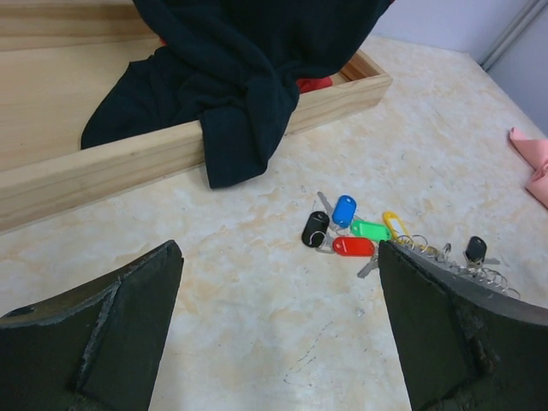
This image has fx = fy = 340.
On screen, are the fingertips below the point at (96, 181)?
Yes.
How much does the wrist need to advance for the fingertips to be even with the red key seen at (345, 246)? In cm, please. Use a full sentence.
Along the gripper's pointing direction, the red key seen at (345, 246) lies ahead of the fingertips by 11.1 cm.
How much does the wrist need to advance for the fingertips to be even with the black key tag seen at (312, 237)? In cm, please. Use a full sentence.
Along the gripper's pointing direction, the black key tag seen at (312, 237) lies ahead of the fingertips by 11.3 cm.
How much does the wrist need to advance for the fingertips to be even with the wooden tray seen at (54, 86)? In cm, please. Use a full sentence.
Along the gripper's pointing direction, the wooden tray seen at (54, 86) lies ahead of the fingertips by 24.0 cm.
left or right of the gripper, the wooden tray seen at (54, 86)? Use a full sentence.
In this image, the wooden tray seen at (54, 86) sits on the gripper's left.
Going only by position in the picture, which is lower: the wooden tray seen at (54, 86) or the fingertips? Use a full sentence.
In the picture, the fingertips appear lower than the wooden tray seen at (54, 86).
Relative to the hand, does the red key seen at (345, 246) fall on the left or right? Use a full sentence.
The side of the gripper that the red key seen at (345, 246) is on is the right.
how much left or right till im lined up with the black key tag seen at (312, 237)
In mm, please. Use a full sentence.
With respect to the gripper tips, the lateral displacement of the black key tag seen at (312, 237) is 33 mm right.
